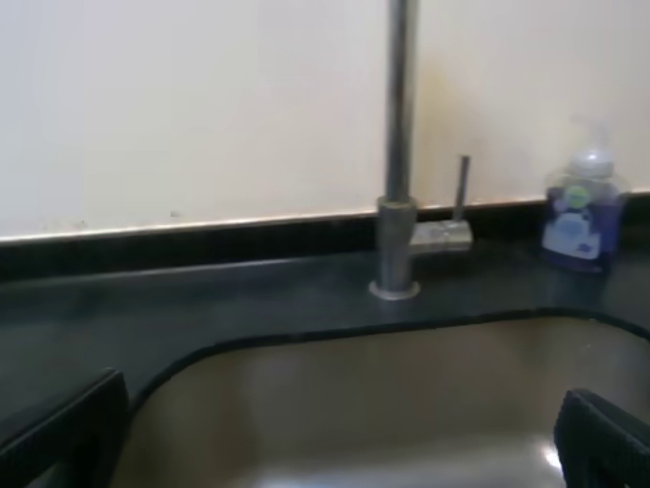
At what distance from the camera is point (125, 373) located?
0.346 meters

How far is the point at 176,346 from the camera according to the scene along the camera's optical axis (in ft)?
1.225

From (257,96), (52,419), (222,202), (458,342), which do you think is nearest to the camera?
(52,419)

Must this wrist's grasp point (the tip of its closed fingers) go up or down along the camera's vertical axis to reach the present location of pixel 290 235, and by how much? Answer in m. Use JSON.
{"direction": "up", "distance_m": 0.045}

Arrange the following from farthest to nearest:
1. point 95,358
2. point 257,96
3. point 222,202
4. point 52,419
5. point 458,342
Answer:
1. point 222,202
2. point 257,96
3. point 458,342
4. point 95,358
5. point 52,419

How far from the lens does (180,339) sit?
0.381 metres

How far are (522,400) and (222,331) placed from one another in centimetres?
29.7

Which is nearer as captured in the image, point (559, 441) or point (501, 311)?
point (559, 441)

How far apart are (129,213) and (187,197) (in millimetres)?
64

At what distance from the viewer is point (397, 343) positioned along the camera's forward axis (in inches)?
15.34

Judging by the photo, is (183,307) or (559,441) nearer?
(559,441)

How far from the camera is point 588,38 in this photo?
1.466ft

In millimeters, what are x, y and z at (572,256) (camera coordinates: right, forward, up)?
(258, 451, -13)

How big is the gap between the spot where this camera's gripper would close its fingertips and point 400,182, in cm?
30.5

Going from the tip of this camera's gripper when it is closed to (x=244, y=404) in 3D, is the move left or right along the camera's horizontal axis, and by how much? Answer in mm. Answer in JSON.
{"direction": "left", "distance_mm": 75}

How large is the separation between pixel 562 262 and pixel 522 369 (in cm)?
12.7

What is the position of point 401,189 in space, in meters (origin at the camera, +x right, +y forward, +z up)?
(0.067, 0.385, 0.048)

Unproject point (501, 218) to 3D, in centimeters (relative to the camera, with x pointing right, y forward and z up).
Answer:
(20.5, 50.6, 2.9)

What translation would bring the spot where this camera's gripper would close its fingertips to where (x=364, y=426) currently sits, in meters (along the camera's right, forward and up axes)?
(0.034, 0.325, -0.139)

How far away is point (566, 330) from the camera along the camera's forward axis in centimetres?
39.7

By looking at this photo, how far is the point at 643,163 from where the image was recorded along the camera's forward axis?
510 millimetres

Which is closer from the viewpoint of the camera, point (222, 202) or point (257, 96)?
point (257, 96)

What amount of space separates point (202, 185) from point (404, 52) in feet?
0.804

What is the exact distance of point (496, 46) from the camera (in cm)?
44.2

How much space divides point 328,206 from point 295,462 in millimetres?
262

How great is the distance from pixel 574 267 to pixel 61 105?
1.755 ft

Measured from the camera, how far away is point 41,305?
44.1 centimetres
